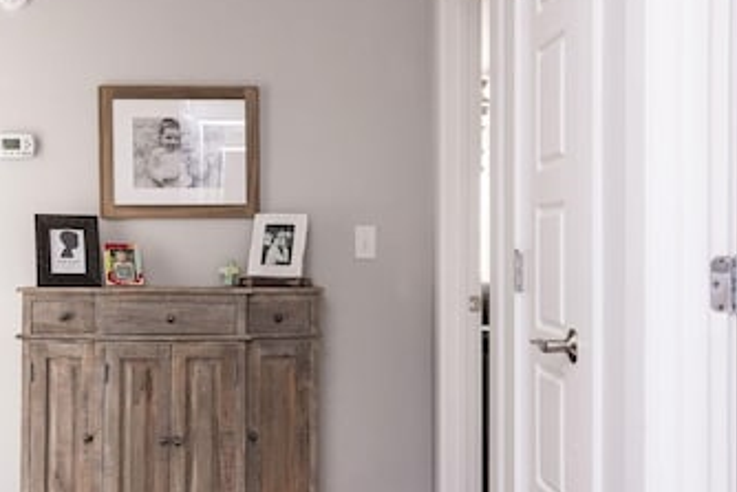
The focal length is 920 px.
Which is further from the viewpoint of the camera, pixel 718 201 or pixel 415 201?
pixel 415 201

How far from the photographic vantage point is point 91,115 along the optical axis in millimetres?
3575

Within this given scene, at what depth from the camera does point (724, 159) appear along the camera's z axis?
1.56 meters

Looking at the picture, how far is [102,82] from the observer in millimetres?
3579

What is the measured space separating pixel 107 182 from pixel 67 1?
71 cm

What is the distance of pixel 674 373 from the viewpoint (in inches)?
60.7

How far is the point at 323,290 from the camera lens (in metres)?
3.55

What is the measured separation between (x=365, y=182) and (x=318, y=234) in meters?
0.28

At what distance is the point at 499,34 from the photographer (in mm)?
2509

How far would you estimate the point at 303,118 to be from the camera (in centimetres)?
364

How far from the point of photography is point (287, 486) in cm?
332

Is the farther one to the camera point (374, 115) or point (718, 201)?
point (374, 115)

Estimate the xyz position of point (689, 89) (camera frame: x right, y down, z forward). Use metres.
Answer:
(0.54, -0.26, 1.56)

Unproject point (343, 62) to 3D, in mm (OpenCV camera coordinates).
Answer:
(-100, -720, 3653)

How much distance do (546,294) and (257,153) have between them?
1.75 m

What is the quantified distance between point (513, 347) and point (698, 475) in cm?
87

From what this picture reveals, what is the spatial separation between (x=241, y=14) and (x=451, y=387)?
1649 mm

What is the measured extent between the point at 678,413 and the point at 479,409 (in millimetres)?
1868

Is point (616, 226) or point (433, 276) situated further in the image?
point (433, 276)

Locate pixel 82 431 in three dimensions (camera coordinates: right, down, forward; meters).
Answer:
(-1.00, 0.65, 3.23)

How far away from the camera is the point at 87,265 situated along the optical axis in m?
3.45
